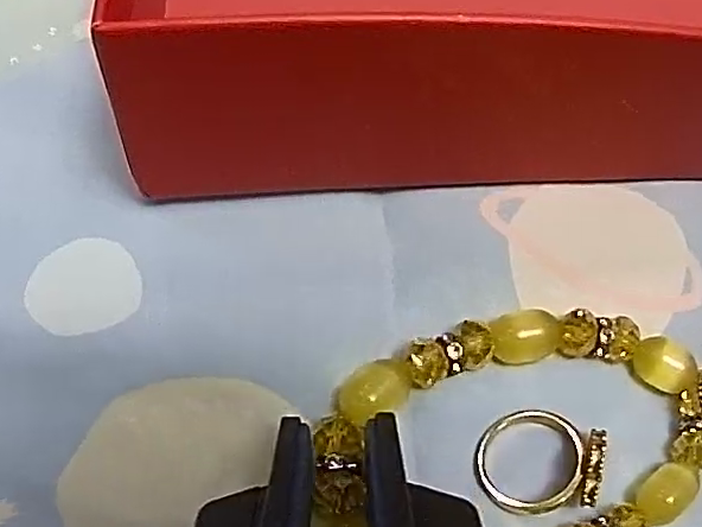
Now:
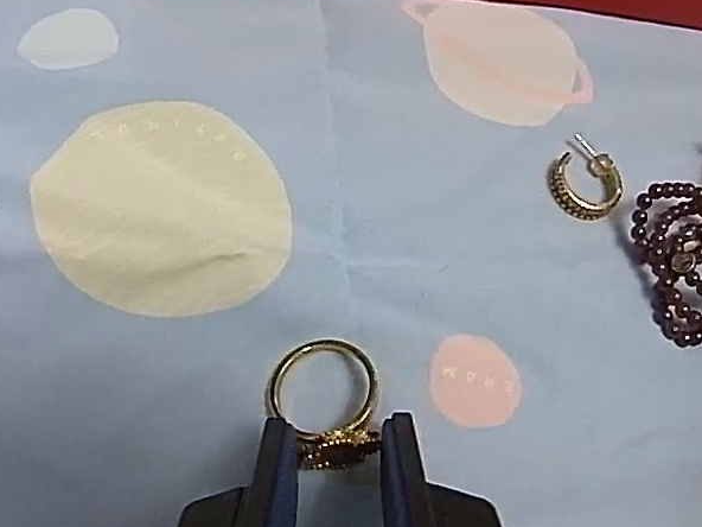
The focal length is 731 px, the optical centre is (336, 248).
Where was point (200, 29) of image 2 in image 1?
[238, 264]
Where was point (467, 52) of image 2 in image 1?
[561, 265]
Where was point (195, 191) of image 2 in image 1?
hidden
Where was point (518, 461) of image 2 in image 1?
out of view
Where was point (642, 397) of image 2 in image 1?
out of view
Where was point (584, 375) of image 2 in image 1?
out of view
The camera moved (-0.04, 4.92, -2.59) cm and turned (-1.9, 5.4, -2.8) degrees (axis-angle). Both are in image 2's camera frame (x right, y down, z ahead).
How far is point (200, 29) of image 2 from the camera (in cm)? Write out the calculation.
Match in image 1: (238, 264)
Lens distortion: too large to triangulate
Depth by eye ≈ 16.6 cm
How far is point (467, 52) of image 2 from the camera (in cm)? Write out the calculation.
Match in image 1: (561, 265)
Lens distortion: too large to triangulate
Depth by eye ≈ 17.6 cm
